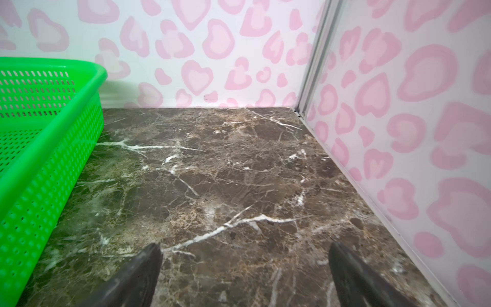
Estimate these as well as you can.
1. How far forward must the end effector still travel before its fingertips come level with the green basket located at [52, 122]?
10.4 cm.
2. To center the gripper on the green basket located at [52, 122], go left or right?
Left.
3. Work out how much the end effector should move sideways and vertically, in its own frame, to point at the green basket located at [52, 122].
Left: 18.7 cm, up: 3.8 cm.
